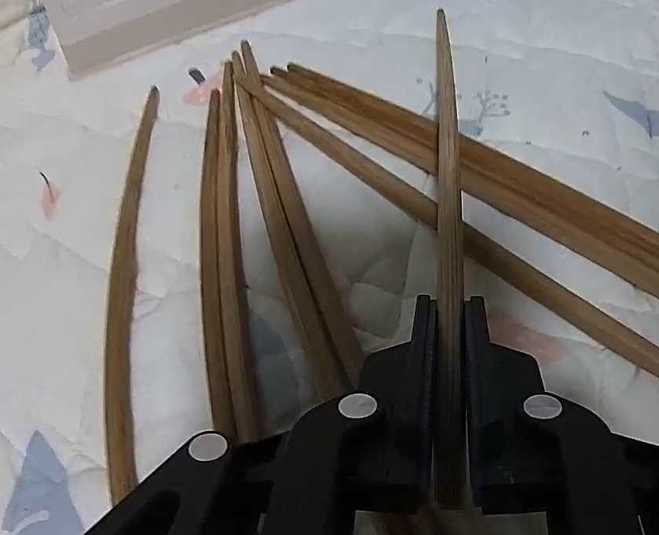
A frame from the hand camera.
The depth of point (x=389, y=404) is 9 centimetres.
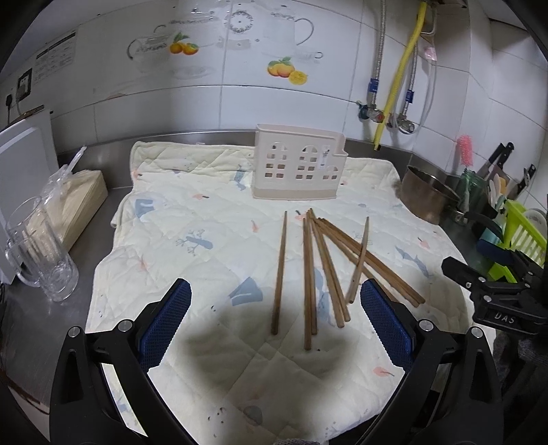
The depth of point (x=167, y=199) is 38 centimetres.
